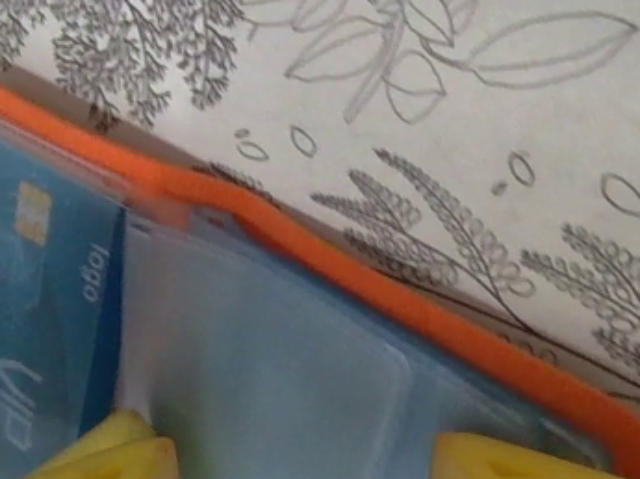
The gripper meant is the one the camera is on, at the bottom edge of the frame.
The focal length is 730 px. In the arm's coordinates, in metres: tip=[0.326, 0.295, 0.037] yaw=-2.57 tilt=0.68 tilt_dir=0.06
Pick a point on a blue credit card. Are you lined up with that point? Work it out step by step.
Blue credit card: pixel (21, 333)
Where the gripper would land if it went straight down: (364, 427)
Gap right in the image: about -0.077 m
Gap up in the image: about 0.003 m
Image right, in the arm's axes = (cos(yaw), sin(yaw)) = (cos(-2.57), sin(-2.57)) = (-0.841, -0.541)
Image up, in the arm's axes = (-sin(yaw), cos(yaw)) = (0.541, -0.841)
Move = gap right * image right + gap up * image up = -0.077 * (-0.841, -0.541) + 0.003 * (0.541, -0.841) = (0.066, 0.039) m
Target = tip + move = (0.326, 0.295) + (0.066, 0.039) = (0.392, 0.334) m
Distance to move = sqrt(0.066^2 + 0.039^2) = 0.077 m
Lined up (within 0.02 m)? 0.077 >= 0.02, so no
